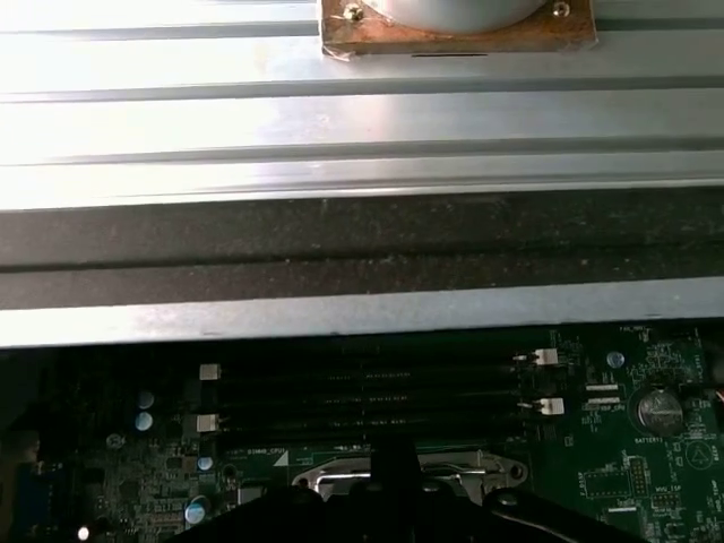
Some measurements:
From the lens, the spot at pixel [363, 104] is about twenty-five centimetres away.
The z-distance from the camera to the spot at pixel [301, 187] is twenty-four centimetres.
The spot at pixel [593, 339] is at a depth of twenty-one centimetres.
